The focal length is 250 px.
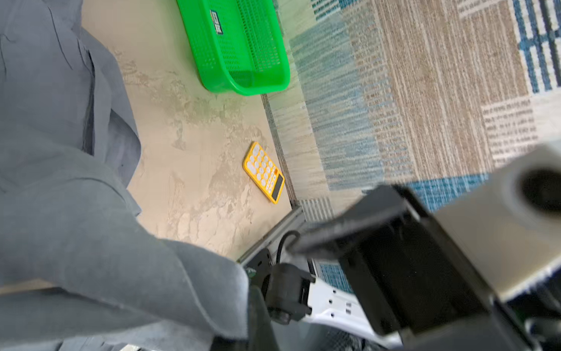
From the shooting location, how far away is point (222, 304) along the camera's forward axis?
0.083 m

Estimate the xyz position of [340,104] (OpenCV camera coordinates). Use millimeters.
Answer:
(143, -167, 655)

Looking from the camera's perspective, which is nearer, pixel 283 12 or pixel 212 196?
pixel 212 196

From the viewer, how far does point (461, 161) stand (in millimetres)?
576

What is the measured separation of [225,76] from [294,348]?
0.611 meters

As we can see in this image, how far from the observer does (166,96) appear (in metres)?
0.438

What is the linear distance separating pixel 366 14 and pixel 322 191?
1.371 feet

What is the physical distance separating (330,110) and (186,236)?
1.485 ft

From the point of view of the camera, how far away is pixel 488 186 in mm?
151

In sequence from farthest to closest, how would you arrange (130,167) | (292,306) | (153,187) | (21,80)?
(292,306) > (153,187) > (130,167) > (21,80)

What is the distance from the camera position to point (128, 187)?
1.192 feet

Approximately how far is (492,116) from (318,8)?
0.414 m

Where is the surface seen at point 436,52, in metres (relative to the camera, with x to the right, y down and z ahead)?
(0.301, -0.228, 0.536)

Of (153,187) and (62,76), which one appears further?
(153,187)

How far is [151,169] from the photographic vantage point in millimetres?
400

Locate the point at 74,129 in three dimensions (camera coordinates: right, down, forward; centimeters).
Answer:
(-26.3, -5.4, 28.7)

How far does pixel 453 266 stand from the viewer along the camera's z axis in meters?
0.154

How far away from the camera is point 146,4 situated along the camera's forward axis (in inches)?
16.71

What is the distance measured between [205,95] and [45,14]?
0.296 metres

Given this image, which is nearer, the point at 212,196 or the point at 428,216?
the point at 428,216

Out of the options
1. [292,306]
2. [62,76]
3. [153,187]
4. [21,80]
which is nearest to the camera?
[21,80]

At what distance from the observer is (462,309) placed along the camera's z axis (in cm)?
15.2

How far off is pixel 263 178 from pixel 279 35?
0.342 meters
